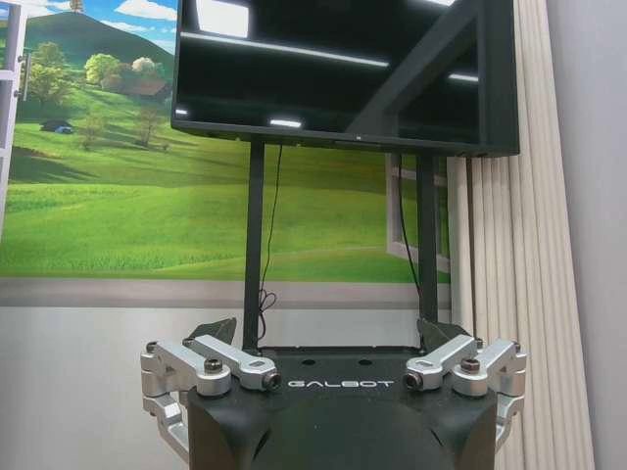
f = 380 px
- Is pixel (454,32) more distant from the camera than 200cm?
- No
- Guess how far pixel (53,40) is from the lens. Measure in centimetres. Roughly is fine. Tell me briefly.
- Along the camera's viewing axis, pixel (53,40) is 118cm out.
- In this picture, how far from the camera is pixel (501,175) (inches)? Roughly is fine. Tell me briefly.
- In camera coordinates, pixel (501,175) has a depth of 46in.
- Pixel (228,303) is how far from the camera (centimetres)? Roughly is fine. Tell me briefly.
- Measured from the camera, pixel (228,303) is 115cm away.
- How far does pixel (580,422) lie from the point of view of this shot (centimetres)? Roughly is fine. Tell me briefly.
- Looking through the camera, pixel (580,422) is about 108cm away.
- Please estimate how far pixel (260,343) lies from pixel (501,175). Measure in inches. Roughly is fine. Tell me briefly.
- The segment joining pixel (260,343) and pixel (501,175) has a length of 35in.
